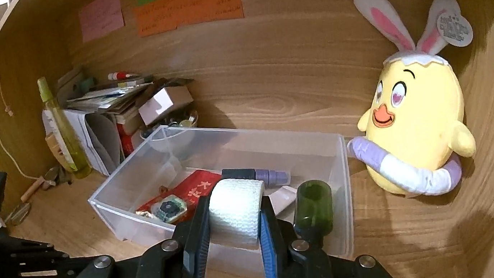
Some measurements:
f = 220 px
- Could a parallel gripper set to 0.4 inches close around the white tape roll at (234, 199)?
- No.
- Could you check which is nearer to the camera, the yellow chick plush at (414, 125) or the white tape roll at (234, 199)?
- The white tape roll.
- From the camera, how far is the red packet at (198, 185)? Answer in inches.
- 12.0 inches.
